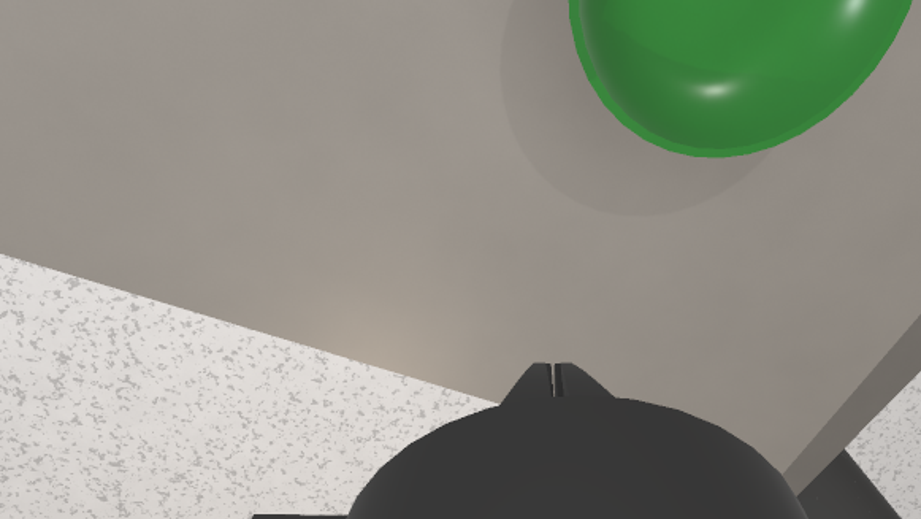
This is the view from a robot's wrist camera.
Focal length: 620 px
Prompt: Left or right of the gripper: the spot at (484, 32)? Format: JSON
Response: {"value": "left"}

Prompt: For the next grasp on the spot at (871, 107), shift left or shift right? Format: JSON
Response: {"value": "right"}

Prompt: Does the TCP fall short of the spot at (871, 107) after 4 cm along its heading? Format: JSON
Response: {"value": true}

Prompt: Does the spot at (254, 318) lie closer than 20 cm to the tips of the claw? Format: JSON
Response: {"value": true}

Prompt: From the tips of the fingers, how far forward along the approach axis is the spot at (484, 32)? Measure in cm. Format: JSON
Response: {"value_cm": 8.3}

